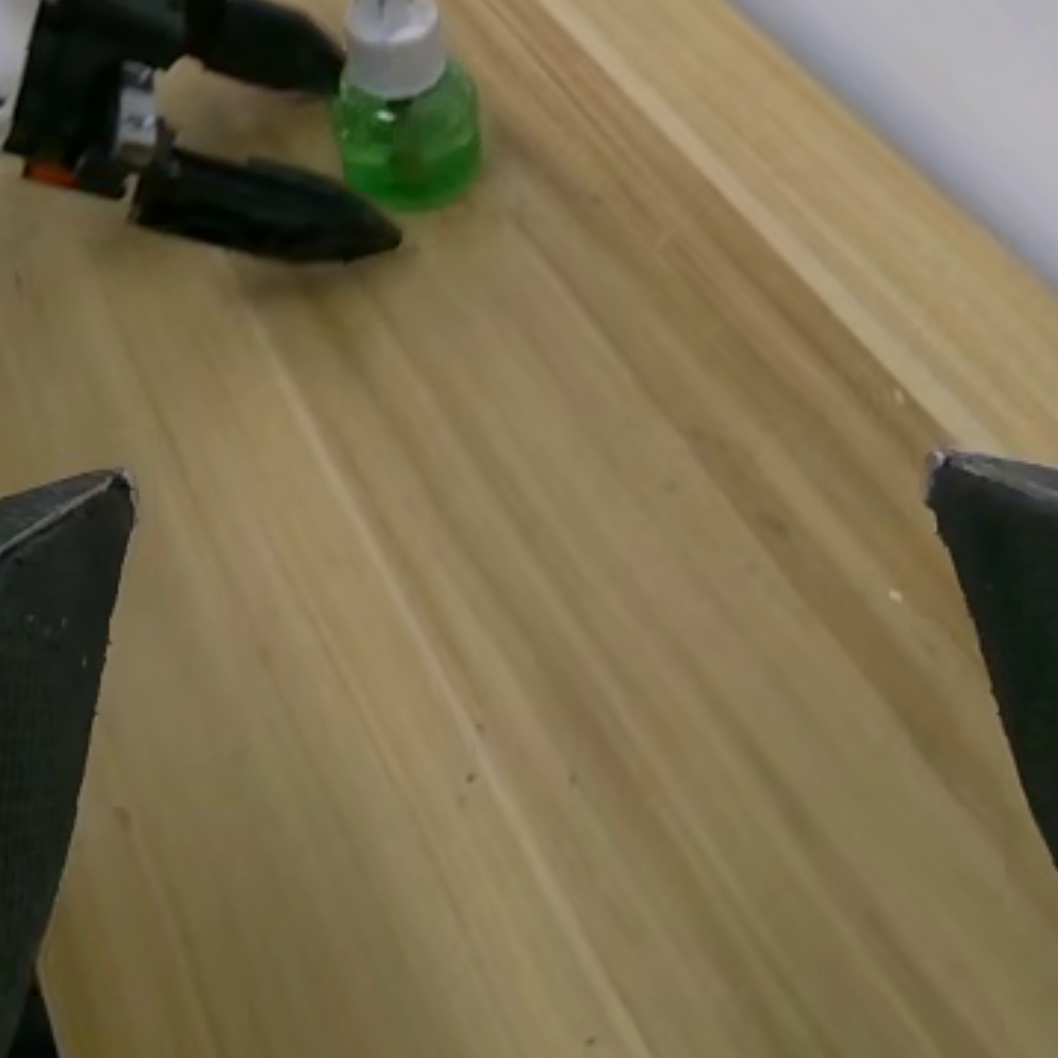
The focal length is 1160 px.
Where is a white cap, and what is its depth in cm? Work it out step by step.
Position in the image: (394, 57)
Opposite edges: (347, 14), (438, 14)
Size in pixels = 438 − 347 = 91 px
Real size ≈ 2.5 cm
Depth = focal length × real size ÷ size in pixels = 1160 × 2.5 ÷ 91 = 31.9 cm
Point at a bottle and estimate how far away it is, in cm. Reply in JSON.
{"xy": [409, 128], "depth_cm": 33.1}
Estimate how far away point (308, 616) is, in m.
0.27
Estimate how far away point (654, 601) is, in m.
0.26
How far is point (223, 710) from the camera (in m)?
0.25
